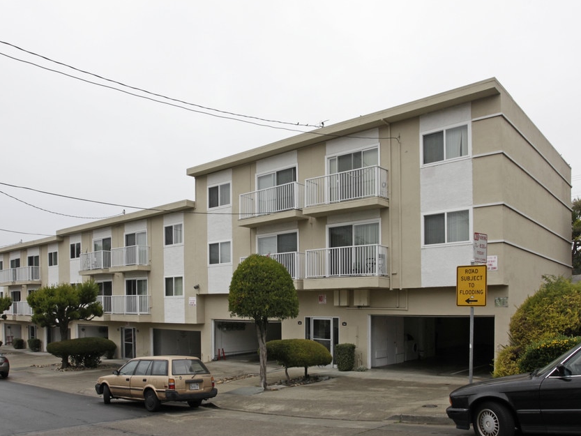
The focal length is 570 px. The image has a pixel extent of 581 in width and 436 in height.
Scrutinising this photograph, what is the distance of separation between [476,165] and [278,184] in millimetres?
8572

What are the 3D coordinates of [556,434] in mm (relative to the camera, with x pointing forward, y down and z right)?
(8550, 3138, 3850)

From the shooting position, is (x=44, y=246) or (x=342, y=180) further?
(x=44, y=246)

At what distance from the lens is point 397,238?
64.0ft

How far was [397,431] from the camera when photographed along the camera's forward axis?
10621 millimetres

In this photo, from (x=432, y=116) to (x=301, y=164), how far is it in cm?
584

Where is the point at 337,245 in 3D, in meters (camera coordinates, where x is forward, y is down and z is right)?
(21.50, 1.02, 1.76)

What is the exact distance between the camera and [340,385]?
1755 cm

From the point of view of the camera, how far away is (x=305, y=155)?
22.8 m

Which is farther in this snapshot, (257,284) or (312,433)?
(257,284)

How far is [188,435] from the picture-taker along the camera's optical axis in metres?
10.9

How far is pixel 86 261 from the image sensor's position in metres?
34.5

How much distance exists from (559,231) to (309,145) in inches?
428

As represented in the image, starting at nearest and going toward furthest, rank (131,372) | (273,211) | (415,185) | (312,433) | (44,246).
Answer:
(312,433) → (131,372) → (415,185) → (273,211) → (44,246)

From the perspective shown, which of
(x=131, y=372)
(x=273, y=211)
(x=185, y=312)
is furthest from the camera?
(x=185, y=312)

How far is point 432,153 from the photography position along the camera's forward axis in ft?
62.5

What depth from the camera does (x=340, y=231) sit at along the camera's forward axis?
21.5 m

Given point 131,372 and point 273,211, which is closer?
point 131,372

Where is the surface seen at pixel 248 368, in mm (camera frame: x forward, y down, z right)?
(23645, 6287, -1750)

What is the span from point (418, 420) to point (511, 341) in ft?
18.3

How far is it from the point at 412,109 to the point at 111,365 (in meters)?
20.3

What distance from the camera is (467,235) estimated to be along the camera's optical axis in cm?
1795

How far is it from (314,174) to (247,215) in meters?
3.83
